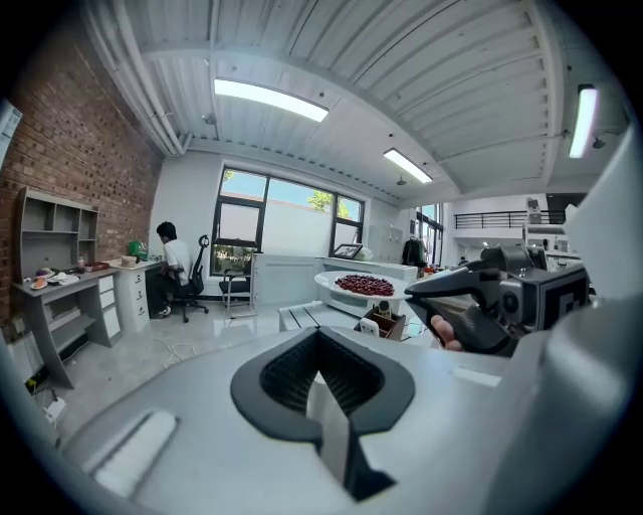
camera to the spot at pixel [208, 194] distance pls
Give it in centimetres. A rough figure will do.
Roughly 223 centimetres.

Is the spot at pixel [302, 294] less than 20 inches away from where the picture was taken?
No.

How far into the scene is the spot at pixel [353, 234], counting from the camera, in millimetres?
Roughly 4024 millimetres.

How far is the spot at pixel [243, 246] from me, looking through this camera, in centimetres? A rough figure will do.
Roughly 286 centimetres.

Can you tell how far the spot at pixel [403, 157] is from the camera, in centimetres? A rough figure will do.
Roughly 178 centimetres.

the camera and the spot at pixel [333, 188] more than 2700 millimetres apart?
Yes.

